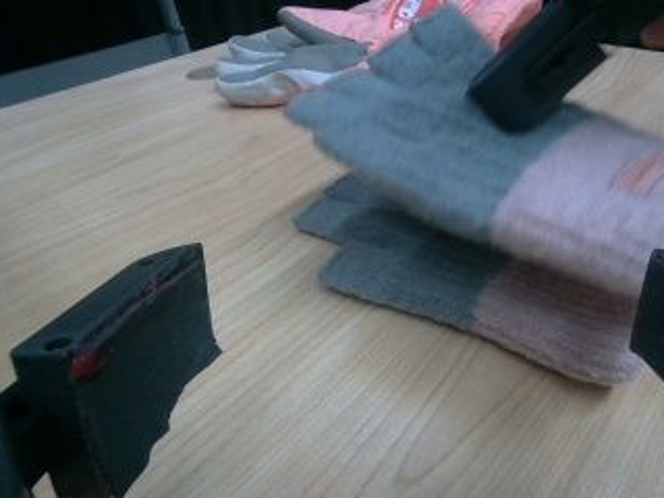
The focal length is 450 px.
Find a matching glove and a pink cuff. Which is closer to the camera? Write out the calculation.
Matching glove: at (459, 285), depth ≈ 17.5 cm
Pink cuff: at (613, 189), depth ≈ 14.2 cm
Depths: 14.2 < 17.5
Answer: pink cuff
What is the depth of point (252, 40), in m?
0.396
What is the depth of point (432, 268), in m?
0.182
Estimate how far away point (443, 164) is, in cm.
15.8
